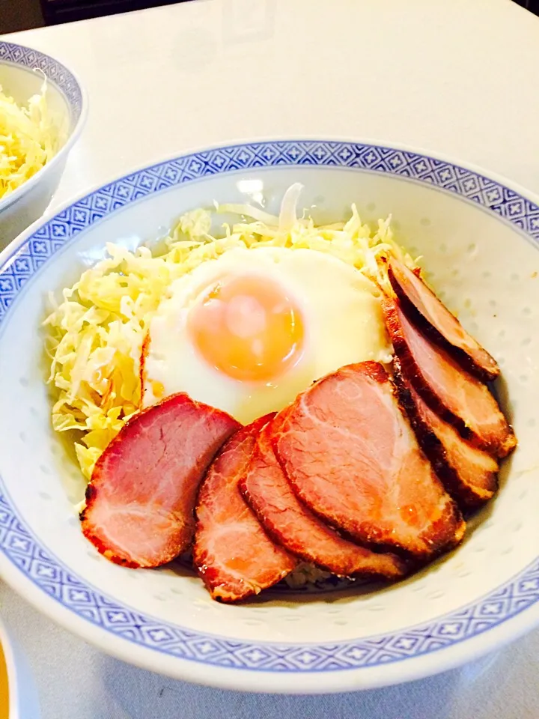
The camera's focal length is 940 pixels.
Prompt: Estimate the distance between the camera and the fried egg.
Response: 0.346 m

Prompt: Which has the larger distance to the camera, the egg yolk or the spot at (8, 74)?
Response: the spot at (8, 74)

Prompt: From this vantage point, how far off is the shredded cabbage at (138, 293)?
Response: 0.367 m

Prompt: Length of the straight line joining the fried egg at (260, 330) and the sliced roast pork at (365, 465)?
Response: 0.071 m

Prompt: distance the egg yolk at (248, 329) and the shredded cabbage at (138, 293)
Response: 0.050 m

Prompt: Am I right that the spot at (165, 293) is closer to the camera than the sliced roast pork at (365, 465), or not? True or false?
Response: false

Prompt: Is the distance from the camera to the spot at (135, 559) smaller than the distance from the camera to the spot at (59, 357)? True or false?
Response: true

